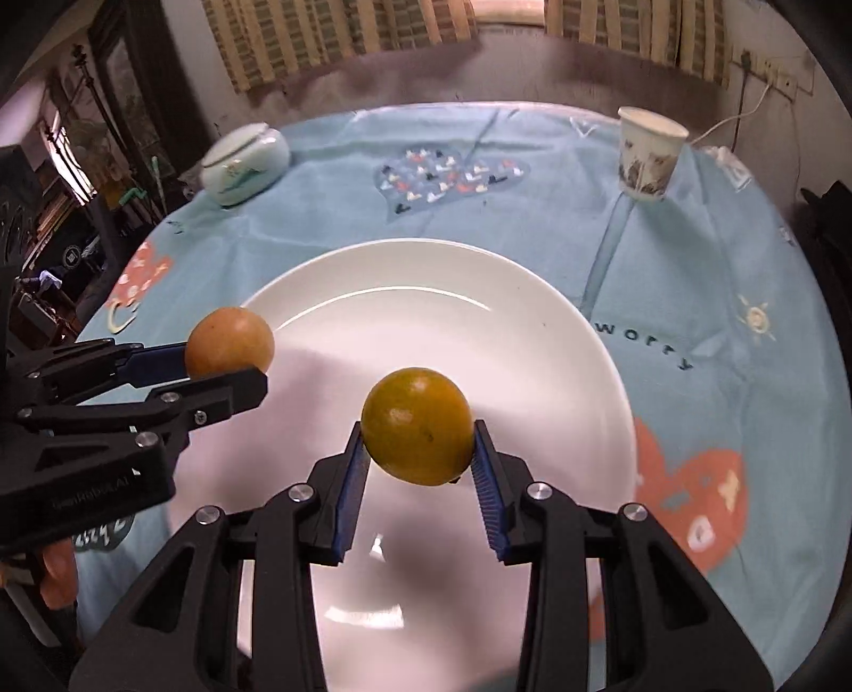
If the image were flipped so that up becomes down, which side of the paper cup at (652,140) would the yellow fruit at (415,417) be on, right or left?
left
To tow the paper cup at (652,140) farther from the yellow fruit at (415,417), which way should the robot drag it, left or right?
right
